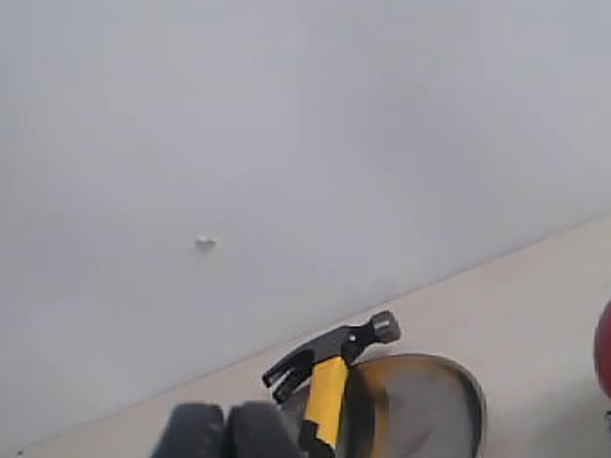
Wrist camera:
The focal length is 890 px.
Give me the depth of pixel column 121, row 302. (in centimeters)
80.5

What depth would a depth sensor at the camera report for pixel column 44, row 42? (in centimeters)
68.8

Which is farther out, pixel column 390, row 442 or pixel column 438, row 287?
pixel column 438, row 287

So how far away from us is pixel column 262, row 395 in this picture? (in centimeters)
74.2

What distance separates pixel column 401, row 332 from the camera? (in centimeters)
68.4

What is the depth value of pixel column 383, row 54? (in centimeters)
65.1

Distance of pixel column 438, row 287 relative to pixel column 401, row 332? (in centimeters)
7.5

